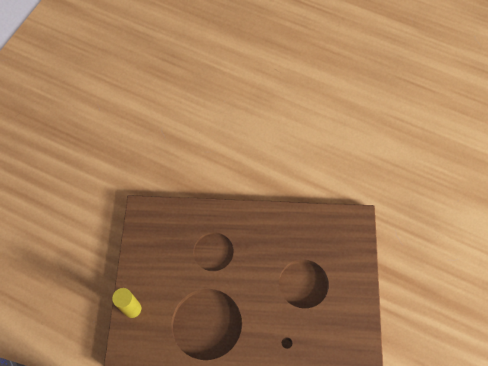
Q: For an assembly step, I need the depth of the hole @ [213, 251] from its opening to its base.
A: About 0.3 centimetres
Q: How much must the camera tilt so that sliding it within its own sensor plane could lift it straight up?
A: About 66 degrees
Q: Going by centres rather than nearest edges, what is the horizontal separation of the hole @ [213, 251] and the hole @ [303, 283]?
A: About 5.7 centimetres
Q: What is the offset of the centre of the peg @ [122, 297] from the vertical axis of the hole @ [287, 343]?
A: About 9.0 centimetres
